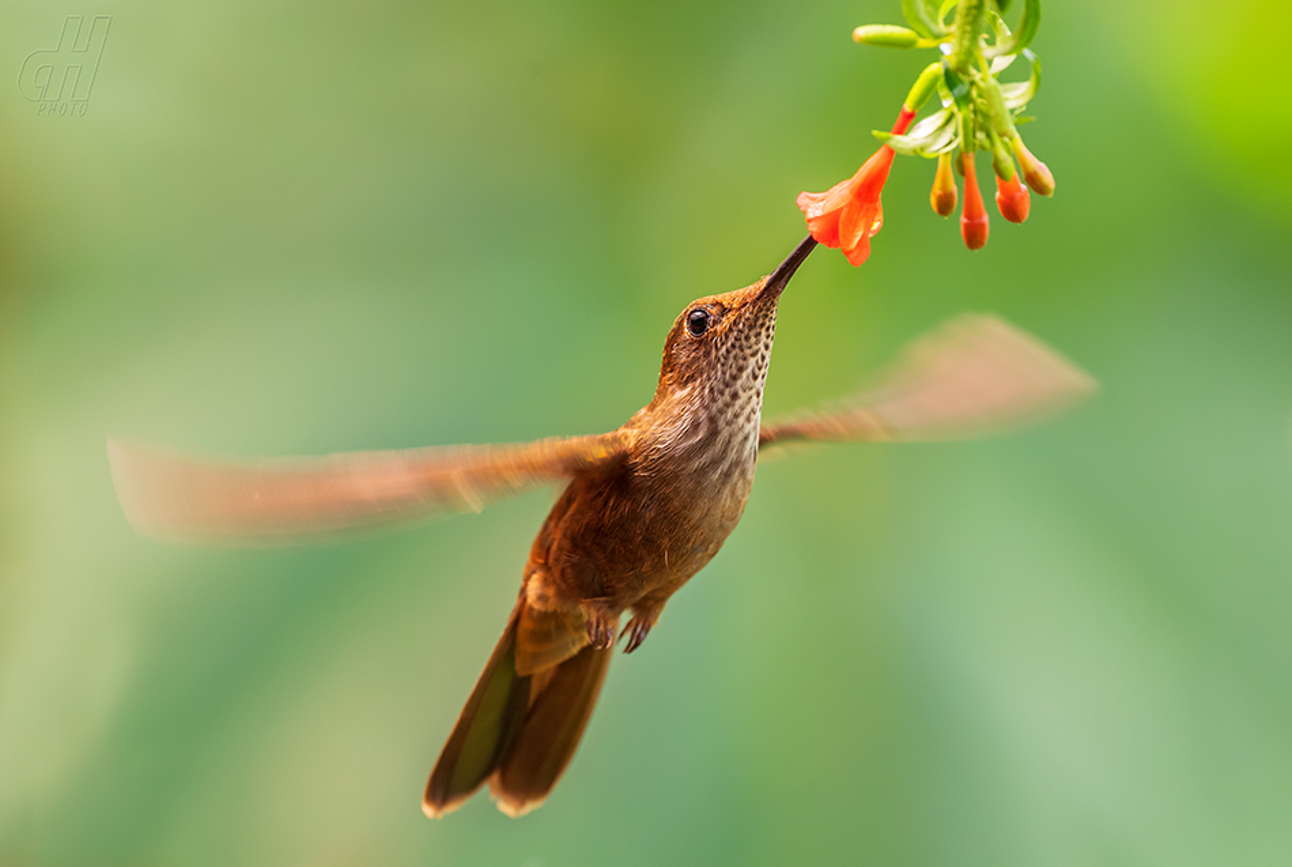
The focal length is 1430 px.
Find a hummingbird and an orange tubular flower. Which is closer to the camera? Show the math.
Hummingbird: at (597, 509), depth ≈ 21.8 cm
Orange tubular flower: at (853, 203), depth ≈ 19.0 cm
Depths: 19.0 < 21.8
Closer to the camera: orange tubular flower
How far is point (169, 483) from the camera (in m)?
0.164
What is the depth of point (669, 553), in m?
0.212
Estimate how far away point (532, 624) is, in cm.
24.1
